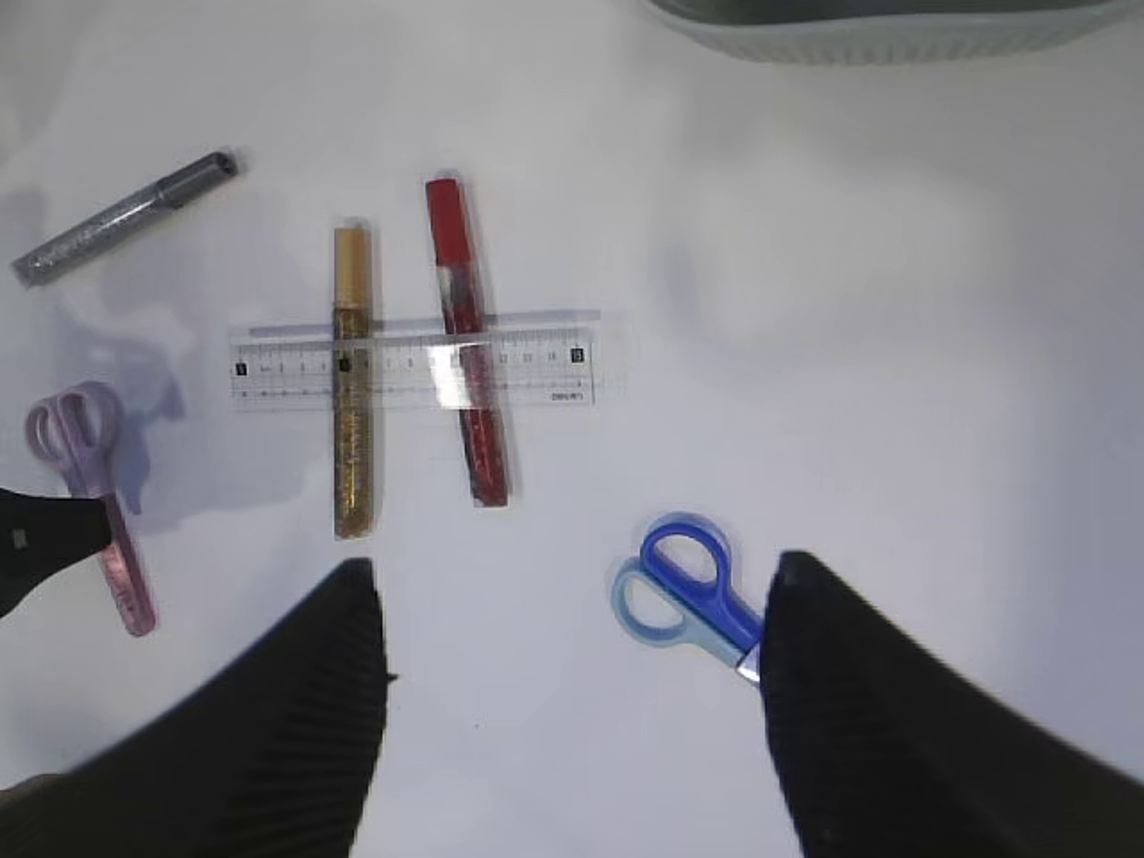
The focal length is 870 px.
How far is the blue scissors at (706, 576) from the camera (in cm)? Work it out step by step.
Real size ~ 4.5 cm
Edge pixels: (682, 642), (722, 535)
Apparent size = sqrt((722 - 682)**2 + (642 - 535)**2) = 114 px
Depth = focal length * real size / apparent size = 870 * 4.5 / 114 = 34.3 cm
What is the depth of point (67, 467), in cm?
42.8
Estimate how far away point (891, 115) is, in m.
0.295
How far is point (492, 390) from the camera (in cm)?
34.8
